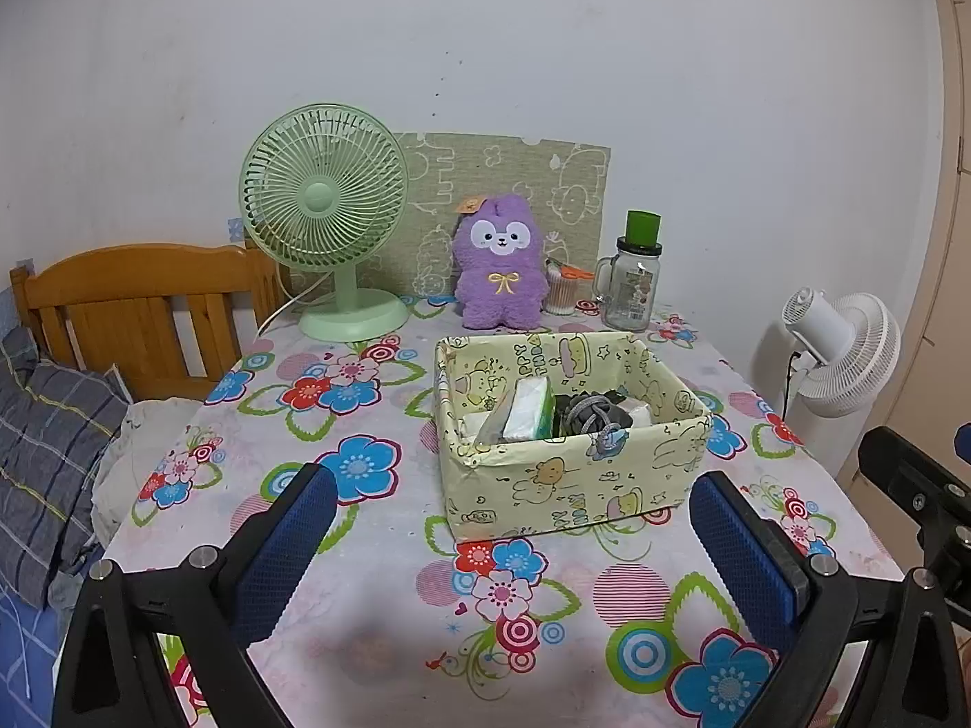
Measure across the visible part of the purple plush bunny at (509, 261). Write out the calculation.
True span ≈ 13.3 cm
Edge pixels: (457, 264), (543, 260)
Span in the image = √((543 − 457)² + (264 − 260)²) = 86 px
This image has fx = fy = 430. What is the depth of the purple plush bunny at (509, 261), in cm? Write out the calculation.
Distance = focal length × true span / span in the image = 430 × 13.3 / 86 = 66.5 cm
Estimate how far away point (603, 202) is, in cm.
71.3
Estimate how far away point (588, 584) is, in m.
0.268
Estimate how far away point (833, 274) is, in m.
0.825
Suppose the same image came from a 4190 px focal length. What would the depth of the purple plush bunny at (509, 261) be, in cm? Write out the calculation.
Distance = focal length × true span / span in the image = 4190 × 13.3 / 86 = 648.0 cm
